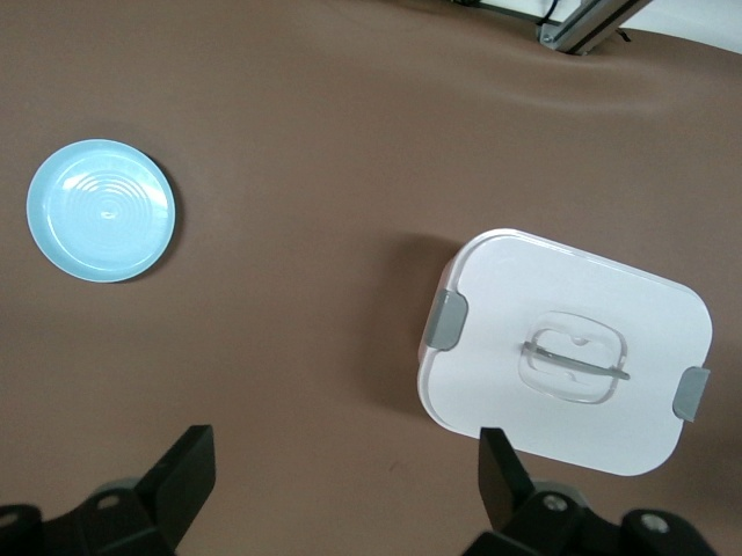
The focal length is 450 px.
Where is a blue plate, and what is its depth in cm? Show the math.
Pixel: (99, 207)
Endpoints: (27, 210), (174, 210)
Span in the image = 174 - 27 = 147 px
Real span ≈ 18.5 cm
Distance from the camera = focal length · real span / span in the image = 450 · 18.5 / 147 = 56.6 cm
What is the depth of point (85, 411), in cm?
61.3
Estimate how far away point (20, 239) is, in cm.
59.1
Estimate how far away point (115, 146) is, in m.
0.580
